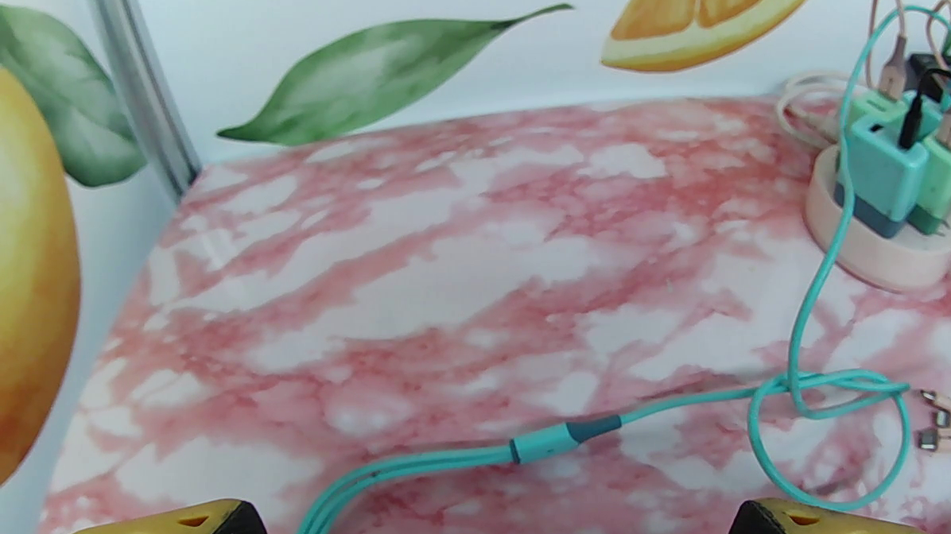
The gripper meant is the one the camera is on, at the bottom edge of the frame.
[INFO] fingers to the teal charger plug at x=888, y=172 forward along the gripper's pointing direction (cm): 11.7
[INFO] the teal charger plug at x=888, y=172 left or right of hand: right
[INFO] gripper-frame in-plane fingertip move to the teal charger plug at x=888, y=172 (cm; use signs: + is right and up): 18.7, 3.9
